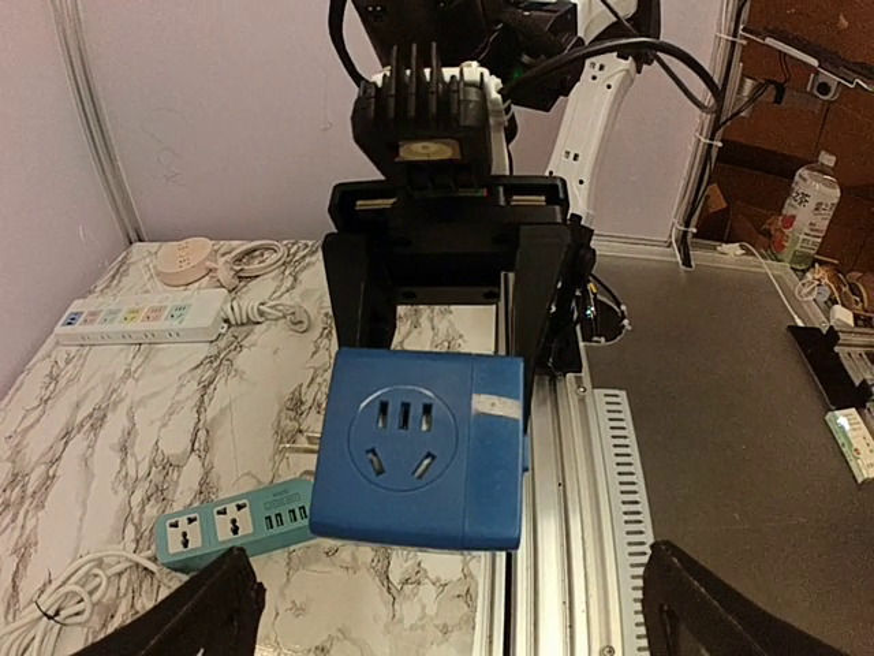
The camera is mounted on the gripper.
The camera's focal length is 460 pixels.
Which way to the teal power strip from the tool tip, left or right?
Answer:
Left
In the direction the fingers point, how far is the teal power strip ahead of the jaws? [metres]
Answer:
0.19 metres
